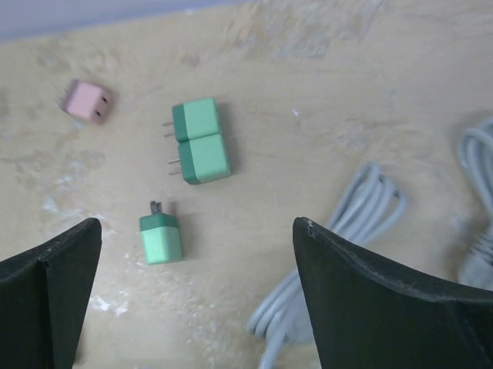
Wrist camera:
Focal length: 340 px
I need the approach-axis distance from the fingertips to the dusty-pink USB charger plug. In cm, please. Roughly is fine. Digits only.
24

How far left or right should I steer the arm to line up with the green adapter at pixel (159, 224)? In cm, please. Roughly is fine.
left by 4

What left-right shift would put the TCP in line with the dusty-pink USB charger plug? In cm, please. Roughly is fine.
left by 13

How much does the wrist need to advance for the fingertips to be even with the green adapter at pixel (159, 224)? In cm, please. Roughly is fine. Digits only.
9

